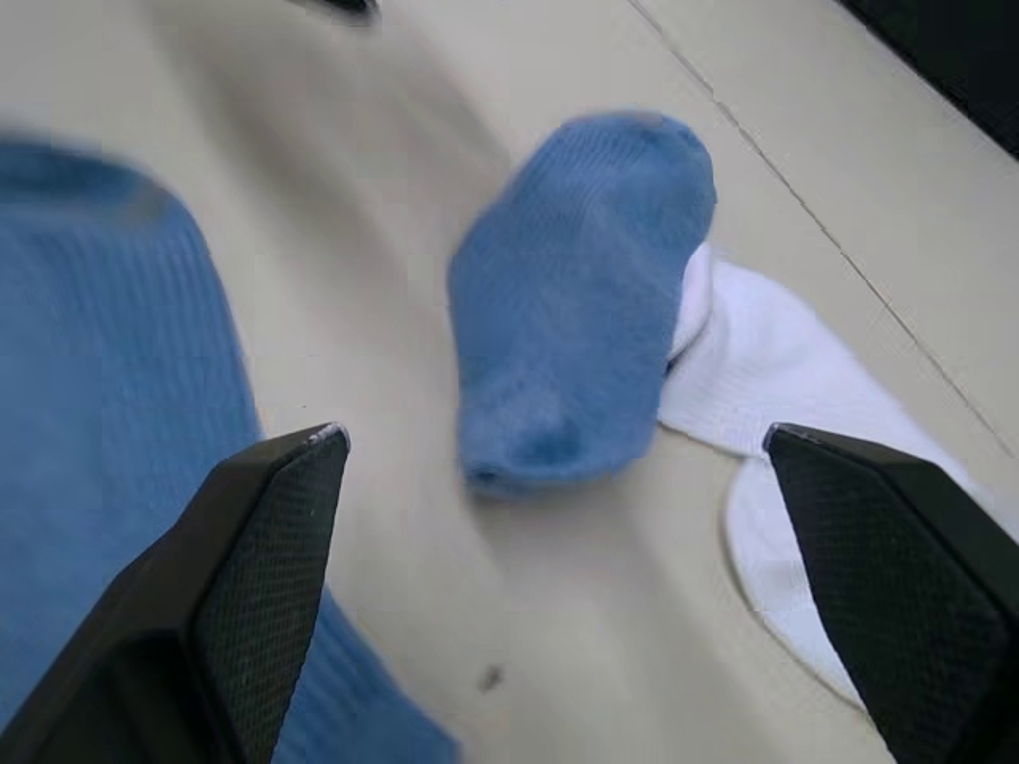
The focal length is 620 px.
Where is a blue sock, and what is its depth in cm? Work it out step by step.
Pixel: (567, 271)
Endpoints: (449, 270), (673, 331)
Apparent size = sqrt((673 - 449)**2 + (331 - 270)**2) = 232 px
Physical size ~ 6.9 cm
Depth = focal length * physical size / apparent size = 620 * 6.9 / 232 = 18.4 cm
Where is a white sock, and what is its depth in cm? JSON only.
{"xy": [758, 362], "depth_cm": 21.0}
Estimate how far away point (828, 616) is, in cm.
8.6
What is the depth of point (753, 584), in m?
0.175
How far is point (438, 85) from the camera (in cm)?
23.0
